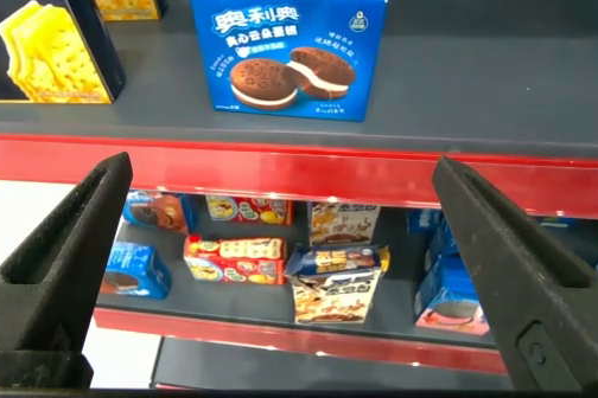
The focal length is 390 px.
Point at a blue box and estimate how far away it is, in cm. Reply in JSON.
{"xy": [290, 25], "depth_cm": 22.4}
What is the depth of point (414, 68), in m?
0.30
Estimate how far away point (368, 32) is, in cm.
21.7
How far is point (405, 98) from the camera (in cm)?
28.1
